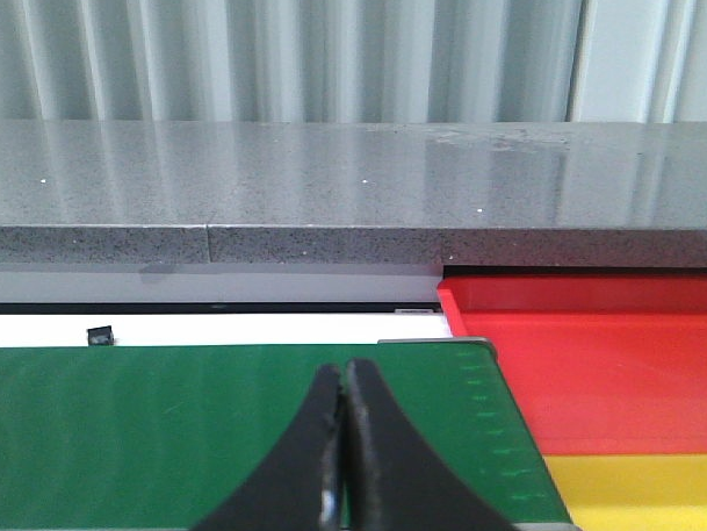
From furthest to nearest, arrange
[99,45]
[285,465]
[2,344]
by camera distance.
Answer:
[99,45] > [2,344] > [285,465]

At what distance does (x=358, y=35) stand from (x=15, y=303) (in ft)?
2.416

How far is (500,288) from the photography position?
1.817 ft

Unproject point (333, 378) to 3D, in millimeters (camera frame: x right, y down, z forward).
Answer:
(-4, 21, 106)

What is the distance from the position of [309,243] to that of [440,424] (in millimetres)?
259

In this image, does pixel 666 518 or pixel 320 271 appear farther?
pixel 320 271

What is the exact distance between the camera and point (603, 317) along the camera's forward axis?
21.88 inches

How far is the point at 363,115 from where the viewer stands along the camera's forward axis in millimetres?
1101

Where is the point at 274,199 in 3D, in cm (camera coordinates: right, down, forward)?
(-8.4, -7.0, 60.1)

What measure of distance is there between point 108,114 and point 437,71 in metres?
0.636

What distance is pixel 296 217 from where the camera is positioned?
0.545 meters

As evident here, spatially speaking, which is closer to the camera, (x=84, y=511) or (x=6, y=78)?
(x=84, y=511)

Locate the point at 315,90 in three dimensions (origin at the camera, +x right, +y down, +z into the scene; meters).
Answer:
(-0.075, -0.342, 1.106)

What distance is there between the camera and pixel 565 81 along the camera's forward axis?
1034 mm

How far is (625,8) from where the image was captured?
0.967m

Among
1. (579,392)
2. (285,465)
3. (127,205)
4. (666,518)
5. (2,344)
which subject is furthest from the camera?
(127,205)

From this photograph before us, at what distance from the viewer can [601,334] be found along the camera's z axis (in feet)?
1.742

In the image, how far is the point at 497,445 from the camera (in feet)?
0.961

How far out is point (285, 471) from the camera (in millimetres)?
77

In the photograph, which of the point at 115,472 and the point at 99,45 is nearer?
the point at 115,472

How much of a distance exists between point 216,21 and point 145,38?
0.136 meters

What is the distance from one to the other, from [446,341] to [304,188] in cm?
31.3

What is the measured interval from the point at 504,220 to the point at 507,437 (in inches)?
11.14
